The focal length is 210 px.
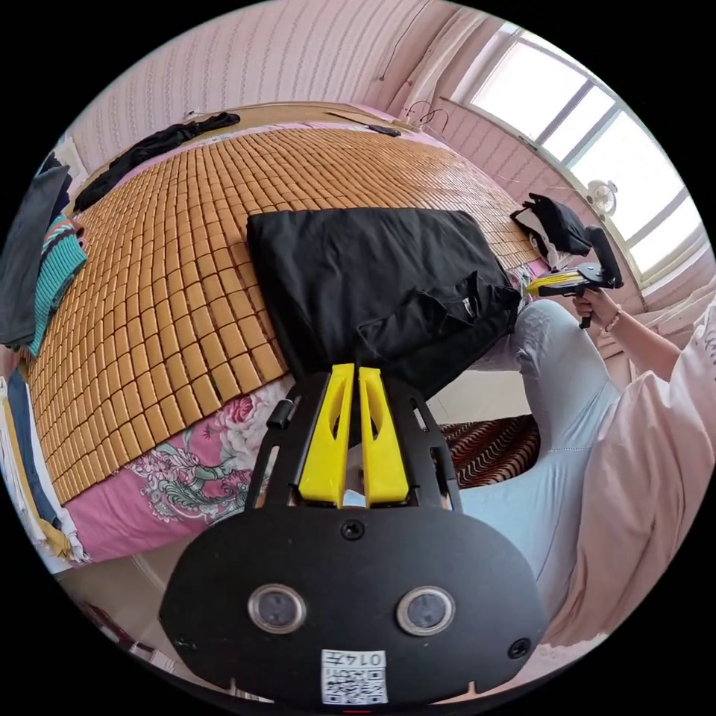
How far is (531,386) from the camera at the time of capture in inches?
13.76

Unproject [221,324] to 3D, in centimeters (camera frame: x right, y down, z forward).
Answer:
(-16.4, -4.8, 21.6)

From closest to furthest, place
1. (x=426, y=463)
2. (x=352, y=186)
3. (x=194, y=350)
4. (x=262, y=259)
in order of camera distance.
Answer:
(x=426, y=463)
(x=194, y=350)
(x=262, y=259)
(x=352, y=186)

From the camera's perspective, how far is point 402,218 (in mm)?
339

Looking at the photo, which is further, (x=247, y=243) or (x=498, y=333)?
(x=498, y=333)

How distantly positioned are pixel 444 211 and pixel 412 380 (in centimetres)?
43.2

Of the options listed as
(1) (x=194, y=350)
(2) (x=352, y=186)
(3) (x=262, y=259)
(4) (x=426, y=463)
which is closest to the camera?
(4) (x=426, y=463)

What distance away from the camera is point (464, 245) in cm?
39.5

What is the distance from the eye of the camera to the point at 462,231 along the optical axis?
408 millimetres

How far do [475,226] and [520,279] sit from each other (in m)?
0.193

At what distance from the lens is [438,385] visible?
311 millimetres

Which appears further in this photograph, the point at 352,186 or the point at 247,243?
the point at 352,186

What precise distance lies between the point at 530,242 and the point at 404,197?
61.1 centimetres

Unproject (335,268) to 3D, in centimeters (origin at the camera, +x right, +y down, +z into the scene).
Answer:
(-3.4, -13.6, 27.8)

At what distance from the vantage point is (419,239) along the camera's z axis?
34.8cm

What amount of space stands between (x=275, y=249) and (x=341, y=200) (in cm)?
21.1

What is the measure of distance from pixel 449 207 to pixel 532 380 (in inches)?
19.50

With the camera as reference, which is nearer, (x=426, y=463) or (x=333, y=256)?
(x=426, y=463)

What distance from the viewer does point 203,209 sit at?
0.848 feet

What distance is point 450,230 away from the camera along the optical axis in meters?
0.394

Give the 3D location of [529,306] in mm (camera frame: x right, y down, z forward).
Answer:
(417, -144, 401)

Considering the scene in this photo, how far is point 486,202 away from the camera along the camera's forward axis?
1.941 feet

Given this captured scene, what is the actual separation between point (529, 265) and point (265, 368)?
0.803m
